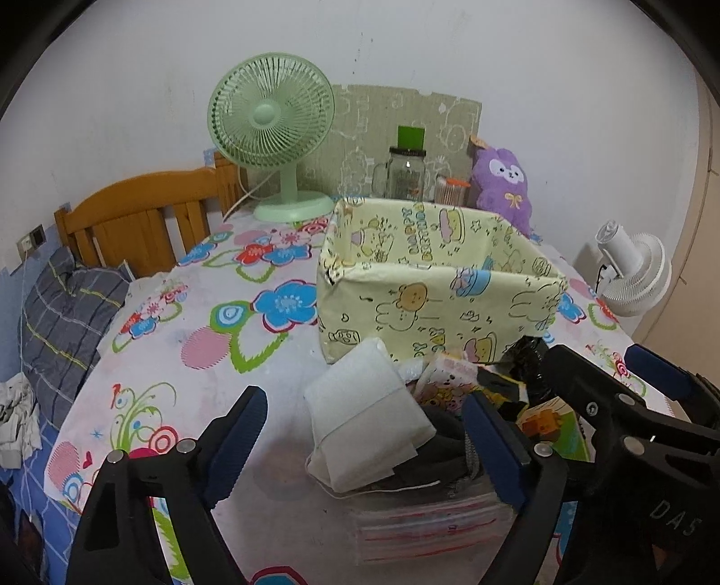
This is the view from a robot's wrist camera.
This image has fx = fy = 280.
Q: Under 100 mm from the camera, the yellow box at [431, 310]?
A) No B) Yes
A: A
Q: Estimate how far from the lens the dark pouch at [445, 432] is.
A) 97 mm B) 153 mm C) 242 mm D) 61 mm
A: B
Q: Compare the depth of the orange-and-green pack at [546, 416] and the striped packet at [428, 527]. Which is farther?
A) the striped packet B) the orange-and-green pack
A: B
Q: Less than 240 mm between the lens and point [243, 185]?
A) No B) Yes
A: A
Q: Estimate how far from the lens point [459, 424] is.
A) 63 mm B) 249 mm C) 157 mm D) 100 mm
A: C
Q: Report the depth value at point [219, 333].
A) 256 mm B) 171 mm
A: A
Q: What's the camera depth reading for point [169, 318]?
A) 269 mm B) 511 mm C) 968 mm
A: A
Q: I'm wondering how far point [524, 215] is from point [169, 318].
A) 654 mm B) 420 mm
A: A
